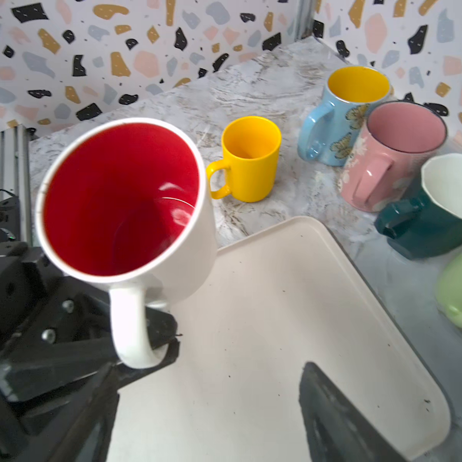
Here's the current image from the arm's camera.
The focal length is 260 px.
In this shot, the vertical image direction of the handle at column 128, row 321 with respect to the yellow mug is down.
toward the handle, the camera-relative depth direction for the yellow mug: closer
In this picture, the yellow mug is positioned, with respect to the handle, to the right.
